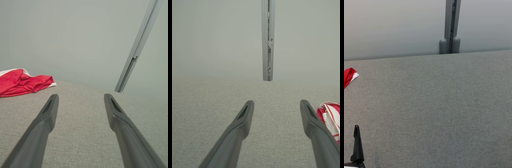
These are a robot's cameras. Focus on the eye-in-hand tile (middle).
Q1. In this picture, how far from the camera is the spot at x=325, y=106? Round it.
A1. About 24 cm

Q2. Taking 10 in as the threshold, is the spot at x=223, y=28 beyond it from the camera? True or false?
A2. True

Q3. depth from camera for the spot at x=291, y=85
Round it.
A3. About 40 cm

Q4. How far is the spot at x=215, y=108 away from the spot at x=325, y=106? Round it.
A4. About 27 cm

